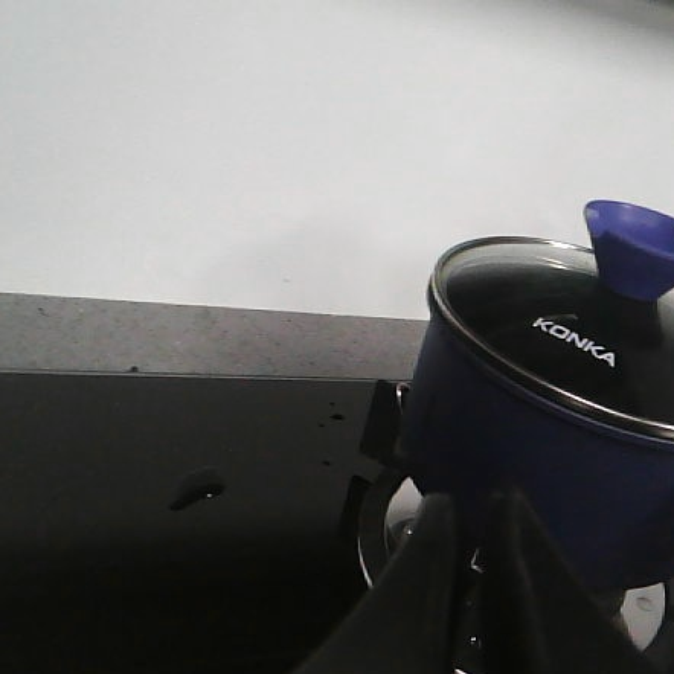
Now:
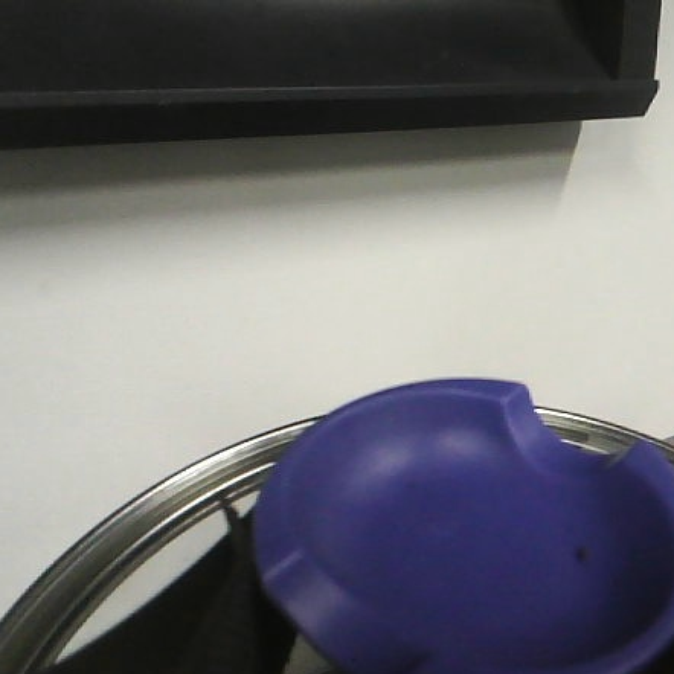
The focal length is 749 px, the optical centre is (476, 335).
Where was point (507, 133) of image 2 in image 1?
out of view
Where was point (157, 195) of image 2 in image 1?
out of view
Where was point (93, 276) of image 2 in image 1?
out of view
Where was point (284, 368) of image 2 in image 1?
[393, 122]
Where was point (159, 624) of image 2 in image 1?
on the gripper
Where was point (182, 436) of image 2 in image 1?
[290, 147]
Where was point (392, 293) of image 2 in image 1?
[510, 93]
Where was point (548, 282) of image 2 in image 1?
[652, 142]
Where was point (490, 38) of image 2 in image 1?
out of view
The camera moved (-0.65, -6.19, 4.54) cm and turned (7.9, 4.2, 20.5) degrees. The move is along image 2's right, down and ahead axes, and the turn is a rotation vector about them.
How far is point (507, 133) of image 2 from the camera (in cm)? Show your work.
Match in image 1: out of view, so can't triangulate
Depth by eye ≈ 53.8 cm
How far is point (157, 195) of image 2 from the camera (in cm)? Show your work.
Match in image 1: out of view, so can't triangulate
Depth by eye ≈ 42.5 cm
